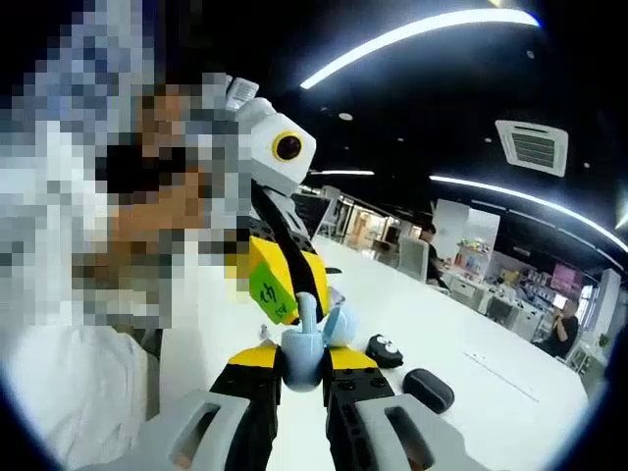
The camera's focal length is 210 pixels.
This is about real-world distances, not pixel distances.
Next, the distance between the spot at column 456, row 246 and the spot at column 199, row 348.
Roughly 172 in
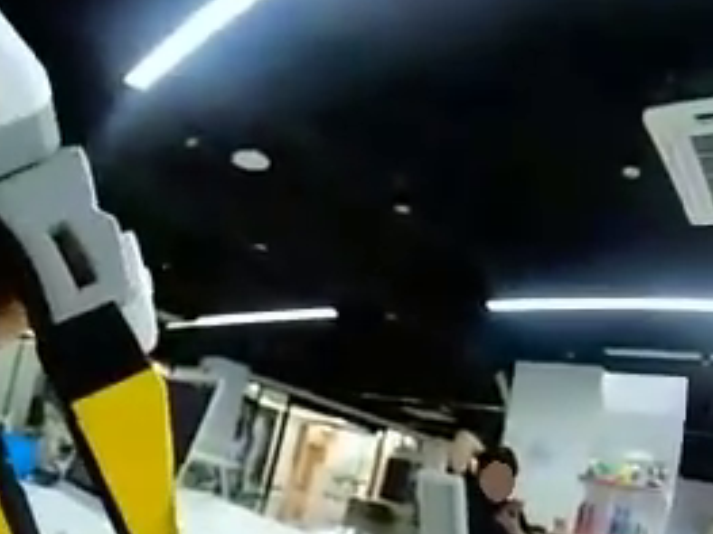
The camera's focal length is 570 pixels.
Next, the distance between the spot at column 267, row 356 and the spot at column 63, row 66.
Roughly 139 in
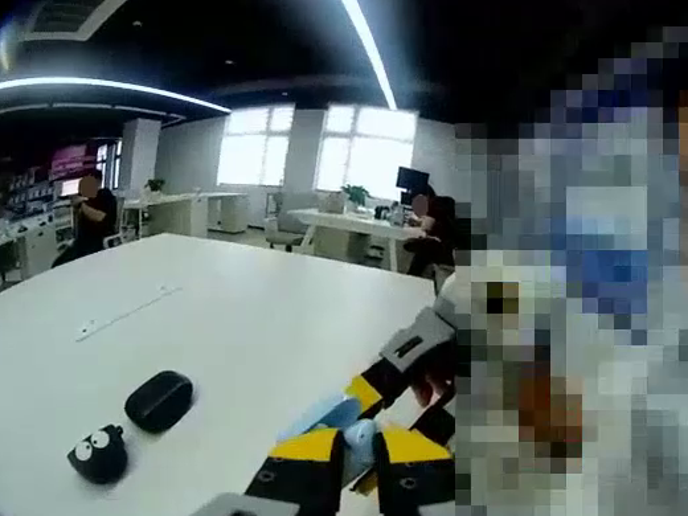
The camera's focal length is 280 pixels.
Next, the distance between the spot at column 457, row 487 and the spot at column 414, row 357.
Roughly 5 in
